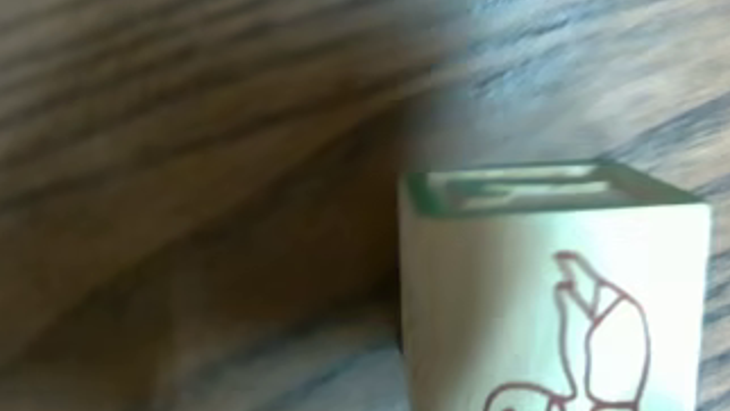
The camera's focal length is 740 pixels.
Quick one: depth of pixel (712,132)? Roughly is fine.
10cm
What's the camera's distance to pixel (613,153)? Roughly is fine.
10cm
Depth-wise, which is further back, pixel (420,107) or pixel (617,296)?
pixel (420,107)
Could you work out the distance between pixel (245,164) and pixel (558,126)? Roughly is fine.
4cm
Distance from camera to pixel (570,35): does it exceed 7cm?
yes
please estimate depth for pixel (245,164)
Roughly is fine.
10cm
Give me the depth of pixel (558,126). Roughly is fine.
10cm
